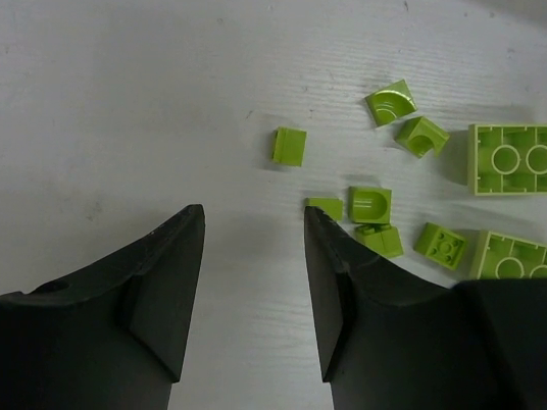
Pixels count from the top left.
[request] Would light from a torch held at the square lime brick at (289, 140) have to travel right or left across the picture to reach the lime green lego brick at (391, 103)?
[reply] Right
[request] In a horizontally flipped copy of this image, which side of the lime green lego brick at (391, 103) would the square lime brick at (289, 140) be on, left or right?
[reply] Right
